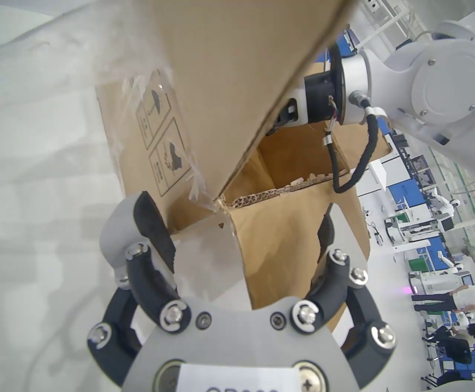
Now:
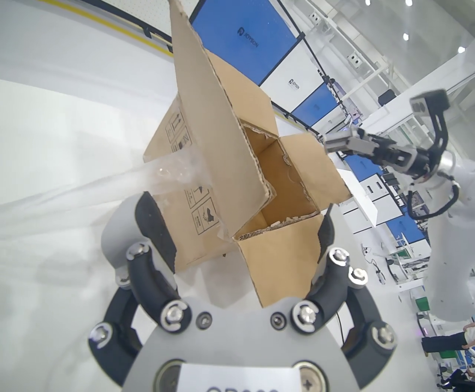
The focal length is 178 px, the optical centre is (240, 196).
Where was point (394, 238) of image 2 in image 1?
[394, 202]
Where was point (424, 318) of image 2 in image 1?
[415, 278]
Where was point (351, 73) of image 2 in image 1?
[367, 19]
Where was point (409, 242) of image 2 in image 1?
[409, 206]
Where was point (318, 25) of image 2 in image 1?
out of view
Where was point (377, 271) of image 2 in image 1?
[376, 233]
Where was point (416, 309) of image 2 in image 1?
[409, 269]
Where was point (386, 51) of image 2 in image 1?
out of view
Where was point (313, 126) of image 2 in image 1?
hidden
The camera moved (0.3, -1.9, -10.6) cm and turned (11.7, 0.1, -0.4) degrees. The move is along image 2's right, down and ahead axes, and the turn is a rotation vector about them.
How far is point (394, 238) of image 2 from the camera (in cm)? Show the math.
Same point in image 1: (394, 202)
Lens distortion: too large to triangulate
Depth: about 400.2 cm
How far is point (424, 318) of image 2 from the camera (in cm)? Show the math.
Same point in image 1: (415, 278)
Lens distortion: too large to triangulate
Depth: about 333.3 cm
